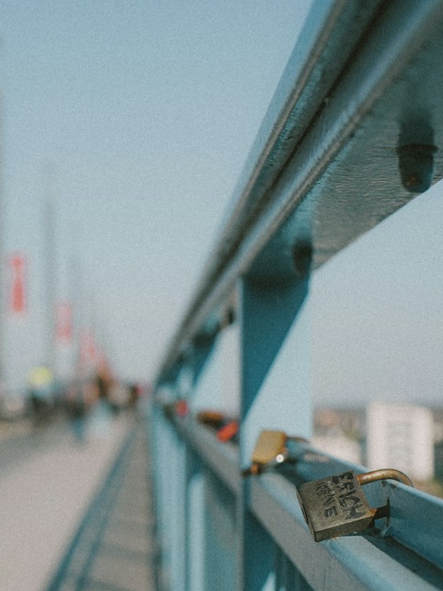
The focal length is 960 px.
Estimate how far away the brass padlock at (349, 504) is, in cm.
108.7
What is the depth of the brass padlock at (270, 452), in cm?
176.0
